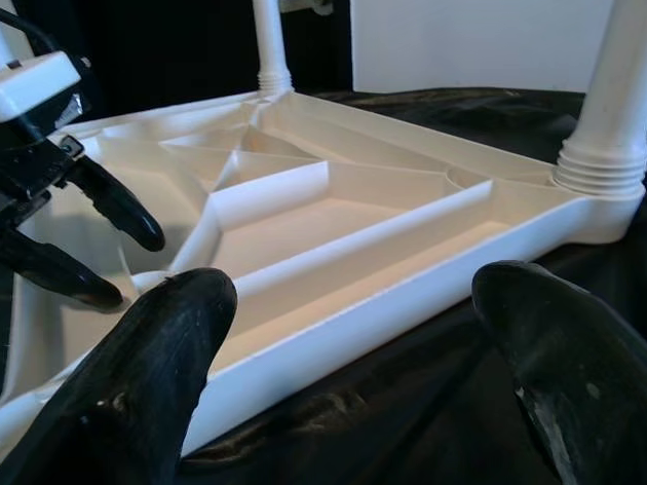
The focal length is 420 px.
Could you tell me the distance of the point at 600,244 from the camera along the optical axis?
0.905ft

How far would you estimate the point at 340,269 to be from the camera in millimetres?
235

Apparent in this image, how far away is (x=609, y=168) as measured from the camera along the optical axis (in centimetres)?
26.2

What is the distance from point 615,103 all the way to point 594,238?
87 millimetres

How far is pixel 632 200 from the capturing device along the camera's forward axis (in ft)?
0.868

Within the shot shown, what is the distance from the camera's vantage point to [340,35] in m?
0.766

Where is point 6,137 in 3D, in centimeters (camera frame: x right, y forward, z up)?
(-13.5, 17.3, 4.5)

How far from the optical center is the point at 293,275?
0.722 ft

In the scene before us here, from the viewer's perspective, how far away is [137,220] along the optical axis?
258mm

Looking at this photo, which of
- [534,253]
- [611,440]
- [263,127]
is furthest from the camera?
[263,127]

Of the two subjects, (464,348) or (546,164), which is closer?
(464,348)

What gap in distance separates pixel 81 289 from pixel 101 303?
0.58 inches

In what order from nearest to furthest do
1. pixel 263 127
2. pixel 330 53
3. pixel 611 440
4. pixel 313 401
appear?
pixel 611 440, pixel 313 401, pixel 263 127, pixel 330 53

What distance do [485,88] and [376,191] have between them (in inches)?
15.96

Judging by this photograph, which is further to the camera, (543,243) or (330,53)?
(330,53)

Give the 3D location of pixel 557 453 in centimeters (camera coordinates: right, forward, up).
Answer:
(4.1, 7.2, -3.7)

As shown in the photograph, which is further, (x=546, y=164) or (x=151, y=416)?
(x=546, y=164)

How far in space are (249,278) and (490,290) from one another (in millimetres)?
136

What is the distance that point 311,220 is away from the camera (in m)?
0.318

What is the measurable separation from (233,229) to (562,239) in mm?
229

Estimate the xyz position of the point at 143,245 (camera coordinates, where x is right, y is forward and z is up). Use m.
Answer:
(-0.116, 0.265, -0.002)

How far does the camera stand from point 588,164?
10.52 inches

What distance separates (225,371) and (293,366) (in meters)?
0.032
